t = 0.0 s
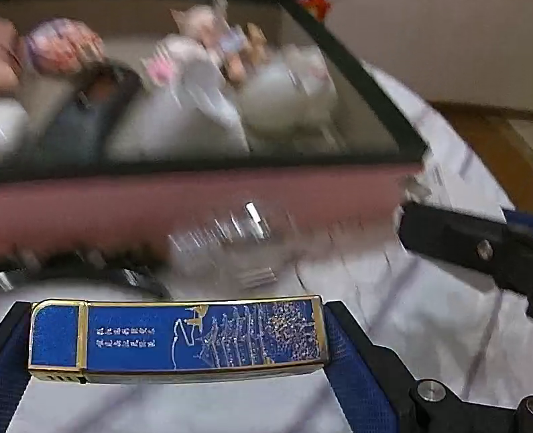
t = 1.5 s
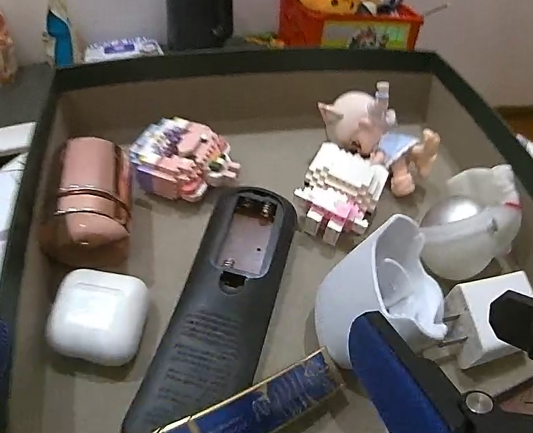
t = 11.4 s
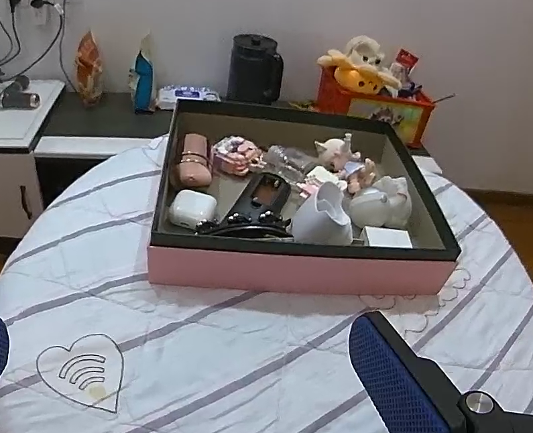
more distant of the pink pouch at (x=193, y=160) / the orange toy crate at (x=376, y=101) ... orange toy crate
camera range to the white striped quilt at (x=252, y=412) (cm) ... 27.2
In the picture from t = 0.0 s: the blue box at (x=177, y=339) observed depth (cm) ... 10.0
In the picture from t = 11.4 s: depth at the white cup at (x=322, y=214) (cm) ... 36.0
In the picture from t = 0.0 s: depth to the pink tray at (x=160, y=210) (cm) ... 18.4
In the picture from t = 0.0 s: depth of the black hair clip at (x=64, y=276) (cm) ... 17.0
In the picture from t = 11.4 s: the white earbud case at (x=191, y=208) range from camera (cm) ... 38.7
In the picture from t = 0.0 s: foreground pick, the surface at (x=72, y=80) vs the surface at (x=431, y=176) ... surface at (x=431, y=176)
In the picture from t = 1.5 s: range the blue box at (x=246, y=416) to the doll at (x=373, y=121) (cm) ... 18.3
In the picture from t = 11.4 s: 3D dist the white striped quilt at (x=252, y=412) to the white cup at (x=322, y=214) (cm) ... 17.5
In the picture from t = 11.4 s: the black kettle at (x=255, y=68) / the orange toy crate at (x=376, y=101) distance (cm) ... 36.3
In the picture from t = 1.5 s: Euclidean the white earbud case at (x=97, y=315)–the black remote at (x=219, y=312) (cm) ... 5.3
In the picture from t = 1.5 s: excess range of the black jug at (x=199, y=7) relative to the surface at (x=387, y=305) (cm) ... 66.0
